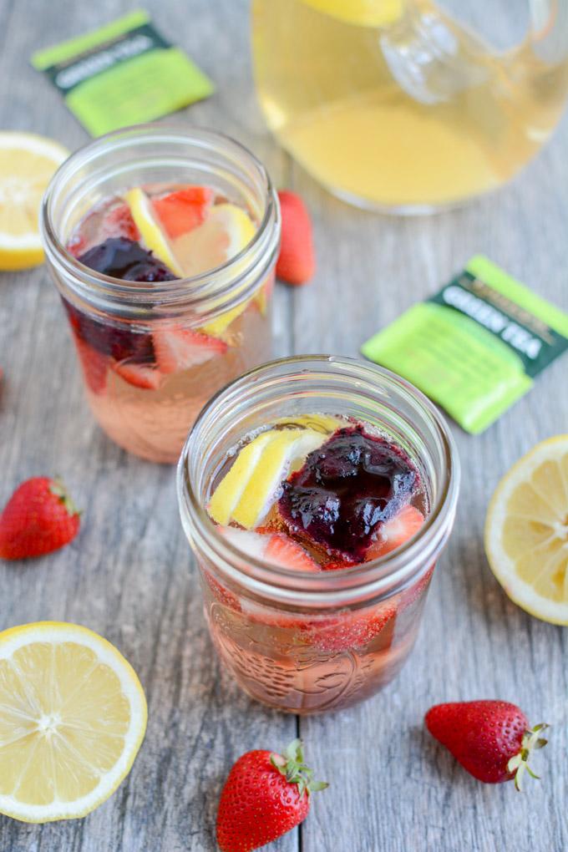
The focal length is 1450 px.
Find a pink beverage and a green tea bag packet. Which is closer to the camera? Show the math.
Pink beverage: at (316, 527), depth ~ 42.7 cm
Green tea bag packet: at (122, 74), depth ~ 65.9 cm
Comparison: 42.7 < 65.9
Closer to the camera: pink beverage
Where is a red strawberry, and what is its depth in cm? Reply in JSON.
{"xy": [486, 737], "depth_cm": 44.9}
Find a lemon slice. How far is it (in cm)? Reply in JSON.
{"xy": [216, 251], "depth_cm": 49.4}
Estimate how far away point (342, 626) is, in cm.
41.8
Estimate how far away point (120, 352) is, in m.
0.49
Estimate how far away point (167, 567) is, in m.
0.51
